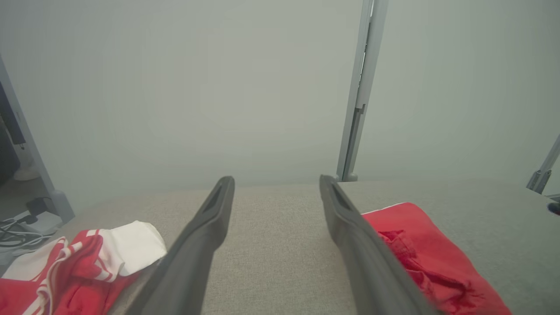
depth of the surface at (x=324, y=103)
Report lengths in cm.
69.4 cm
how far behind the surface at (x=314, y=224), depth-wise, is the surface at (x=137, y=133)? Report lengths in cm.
28.5 cm
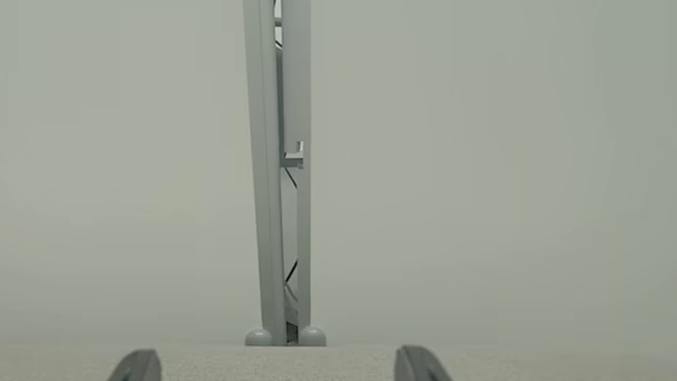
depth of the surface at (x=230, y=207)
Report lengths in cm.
76.7 cm
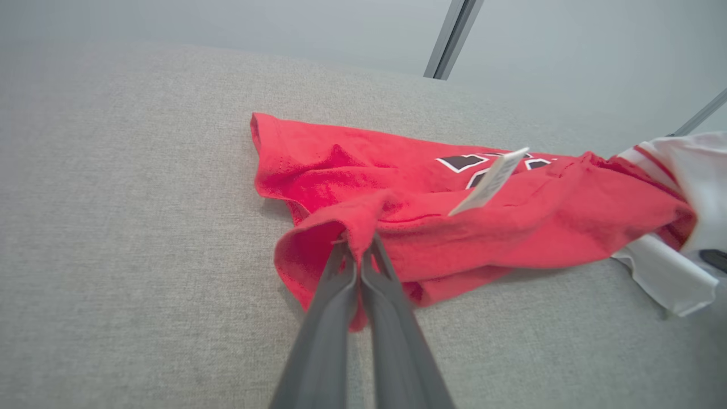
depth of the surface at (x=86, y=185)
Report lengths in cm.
16.6 cm
